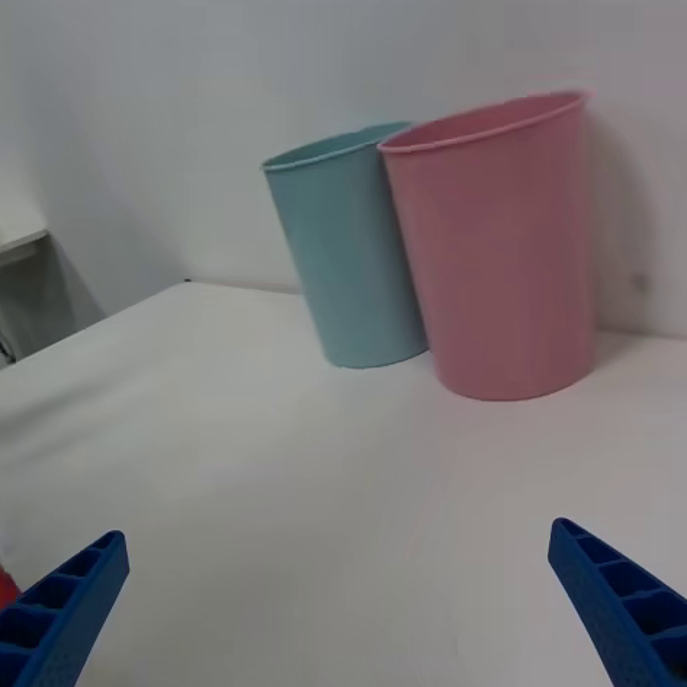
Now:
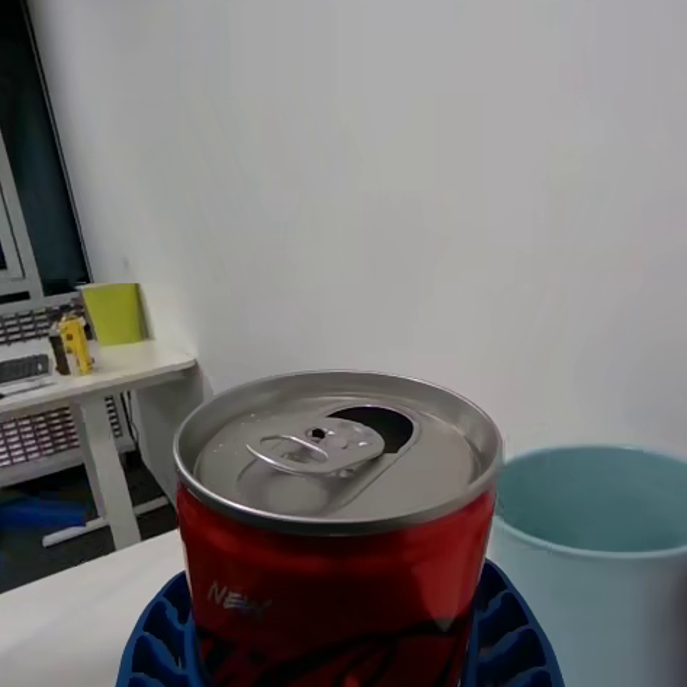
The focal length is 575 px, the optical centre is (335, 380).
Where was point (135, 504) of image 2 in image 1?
hidden
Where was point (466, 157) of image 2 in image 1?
out of view
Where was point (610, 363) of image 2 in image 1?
[343, 68]
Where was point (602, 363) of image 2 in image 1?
[338, 70]
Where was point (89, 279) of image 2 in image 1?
out of view
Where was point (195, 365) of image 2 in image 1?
[46, 235]
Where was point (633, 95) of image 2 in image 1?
out of view
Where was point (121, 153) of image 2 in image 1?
out of view
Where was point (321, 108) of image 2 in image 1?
out of view
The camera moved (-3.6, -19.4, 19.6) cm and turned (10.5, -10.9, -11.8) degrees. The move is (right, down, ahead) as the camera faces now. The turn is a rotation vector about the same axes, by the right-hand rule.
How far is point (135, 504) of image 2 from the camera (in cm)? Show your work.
Match in image 1: hidden, so can't triangulate
Depth ≈ 292.8 cm
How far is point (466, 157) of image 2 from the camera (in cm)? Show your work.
Match in image 1: out of view, so can't triangulate
Depth ≈ 55.1 cm
